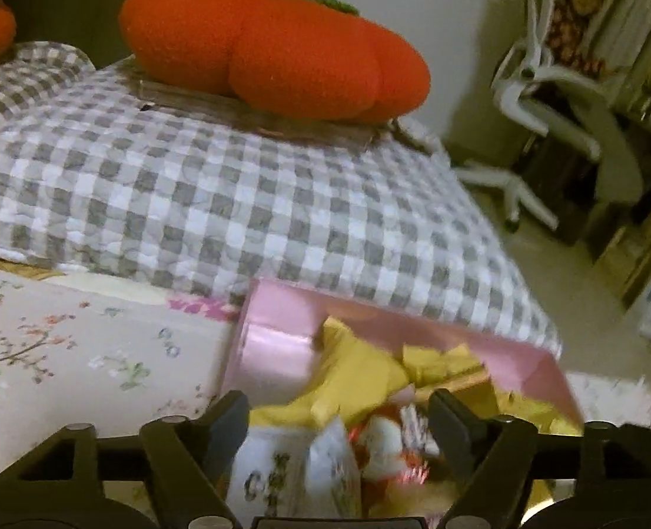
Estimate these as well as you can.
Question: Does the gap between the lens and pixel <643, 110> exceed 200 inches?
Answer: No.

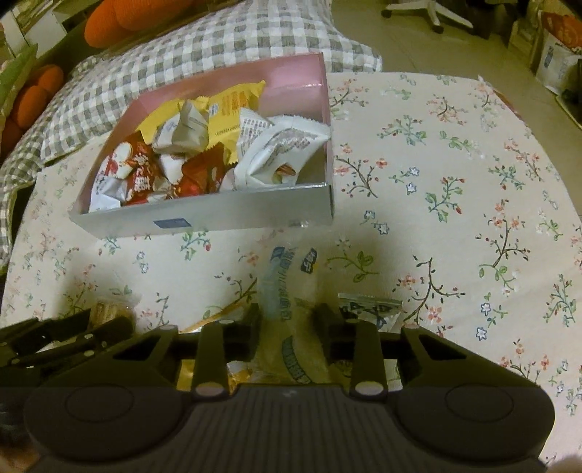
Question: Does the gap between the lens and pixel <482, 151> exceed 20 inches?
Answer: No.

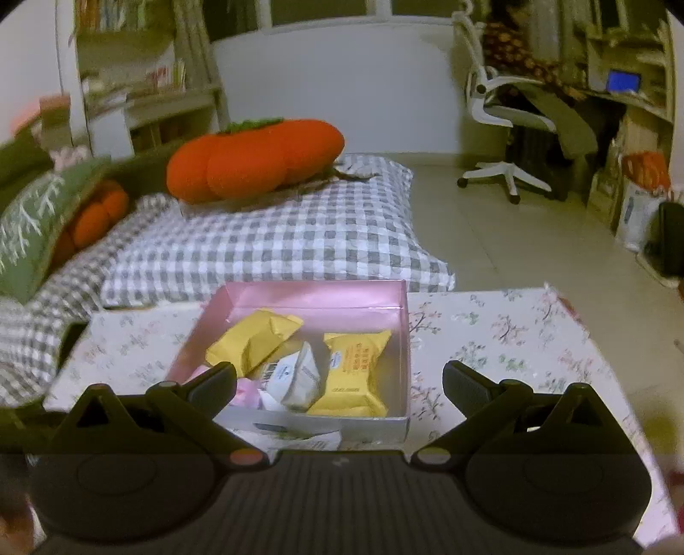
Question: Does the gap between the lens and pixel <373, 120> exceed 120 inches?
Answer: No.

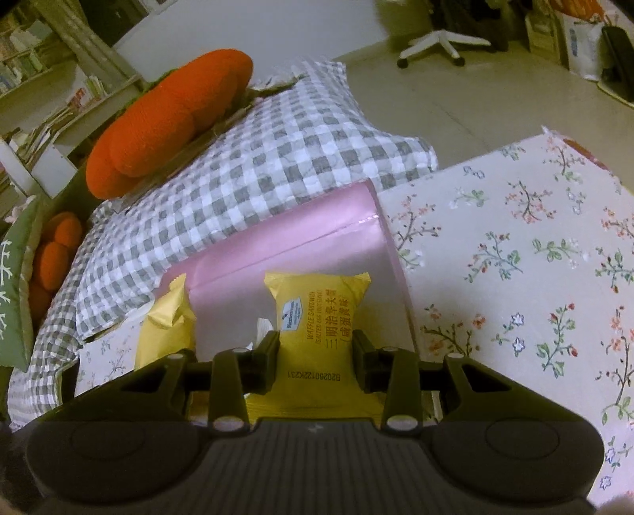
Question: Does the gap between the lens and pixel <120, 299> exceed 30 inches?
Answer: No.

